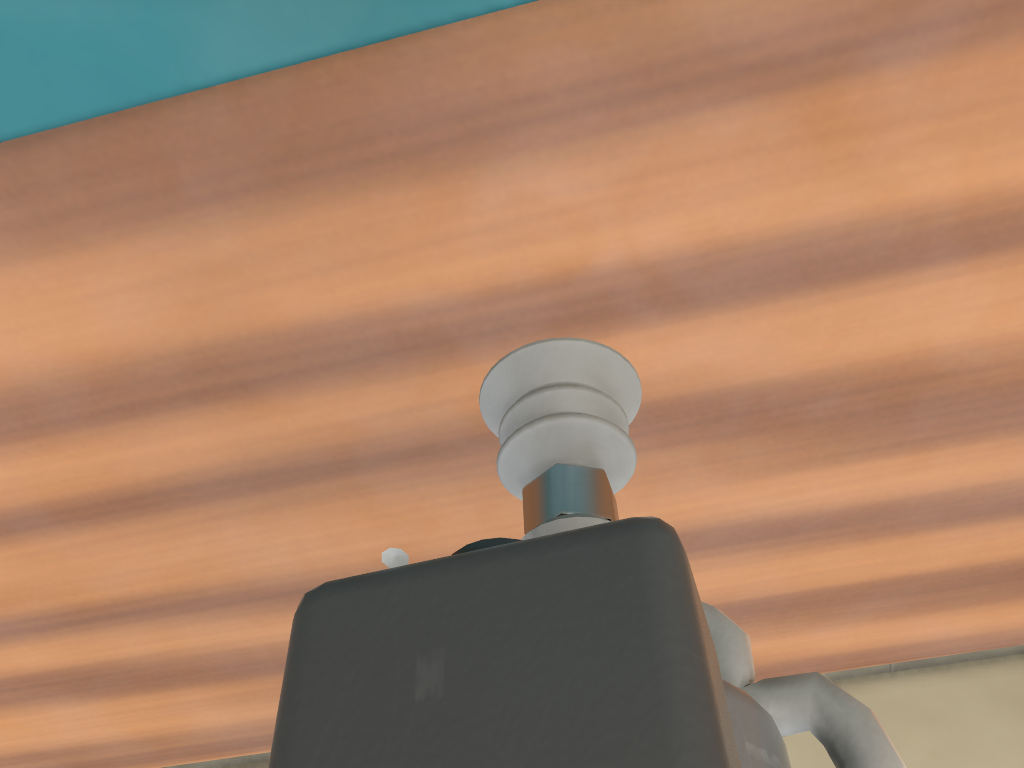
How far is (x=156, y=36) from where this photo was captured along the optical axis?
15.2 cm

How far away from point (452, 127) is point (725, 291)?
7.4cm

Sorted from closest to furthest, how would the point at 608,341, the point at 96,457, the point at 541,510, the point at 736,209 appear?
1. the point at 541,510
2. the point at 736,209
3. the point at 608,341
4. the point at 96,457

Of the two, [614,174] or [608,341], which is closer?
[614,174]

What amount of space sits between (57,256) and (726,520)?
19.1 centimetres

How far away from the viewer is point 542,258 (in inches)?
7.65

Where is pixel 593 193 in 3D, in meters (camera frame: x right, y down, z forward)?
(0.017, -0.040, 0.183)

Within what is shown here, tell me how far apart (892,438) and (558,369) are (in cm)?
15.0

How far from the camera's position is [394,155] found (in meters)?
0.176

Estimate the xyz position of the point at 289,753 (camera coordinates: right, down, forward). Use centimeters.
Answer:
(-1.5, 2.6, 6.1)

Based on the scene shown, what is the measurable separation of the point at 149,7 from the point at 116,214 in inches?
1.95

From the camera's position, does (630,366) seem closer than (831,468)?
Yes

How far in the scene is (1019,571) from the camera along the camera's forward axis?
28.7 cm

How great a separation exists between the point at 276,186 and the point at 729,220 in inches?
3.75

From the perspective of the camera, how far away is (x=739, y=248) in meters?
0.194

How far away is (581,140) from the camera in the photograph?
0.175 meters

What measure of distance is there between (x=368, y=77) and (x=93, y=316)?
0.089 metres

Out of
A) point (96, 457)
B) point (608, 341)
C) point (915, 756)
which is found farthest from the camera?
point (915, 756)

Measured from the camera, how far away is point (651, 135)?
0.174 meters

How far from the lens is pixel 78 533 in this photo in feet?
0.846

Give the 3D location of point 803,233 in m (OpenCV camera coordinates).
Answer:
(0.063, -0.033, 0.192)

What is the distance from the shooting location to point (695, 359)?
21.7cm

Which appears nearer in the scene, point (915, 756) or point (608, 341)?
point (608, 341)
